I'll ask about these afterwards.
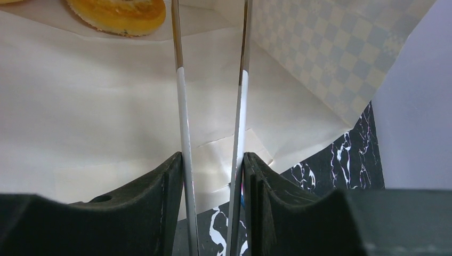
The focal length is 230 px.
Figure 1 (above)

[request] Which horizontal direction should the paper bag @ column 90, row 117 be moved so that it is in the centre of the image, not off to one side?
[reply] right
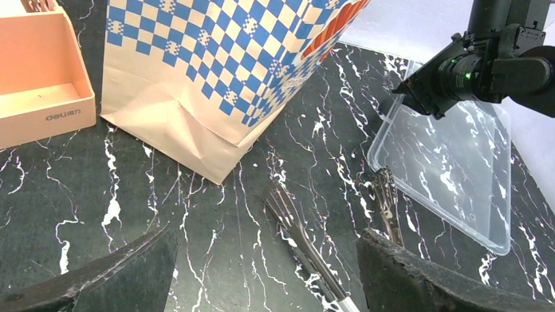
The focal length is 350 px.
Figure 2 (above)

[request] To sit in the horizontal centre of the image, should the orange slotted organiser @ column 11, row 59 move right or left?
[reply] right
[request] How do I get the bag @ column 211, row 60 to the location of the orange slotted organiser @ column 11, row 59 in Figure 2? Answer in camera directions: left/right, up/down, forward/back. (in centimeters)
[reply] left by 19.2 centimetres / up by 1.4 centimetres / forward by 3.0 centimetres
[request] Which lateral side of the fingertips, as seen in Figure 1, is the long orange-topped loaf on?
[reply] left
